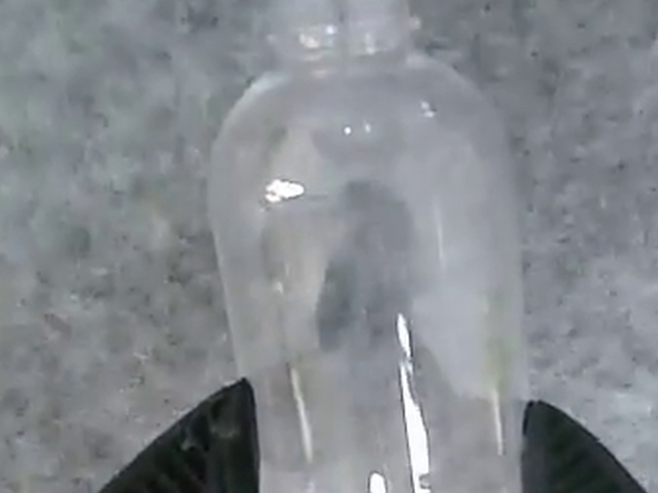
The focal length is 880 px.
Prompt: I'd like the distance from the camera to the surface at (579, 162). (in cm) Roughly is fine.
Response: 13

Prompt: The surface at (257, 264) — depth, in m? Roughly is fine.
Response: 0.13

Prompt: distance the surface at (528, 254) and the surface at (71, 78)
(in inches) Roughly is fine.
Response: 3

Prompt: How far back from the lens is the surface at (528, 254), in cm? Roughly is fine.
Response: 14

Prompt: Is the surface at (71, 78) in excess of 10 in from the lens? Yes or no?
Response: no

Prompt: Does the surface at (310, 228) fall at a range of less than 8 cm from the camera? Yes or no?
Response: no

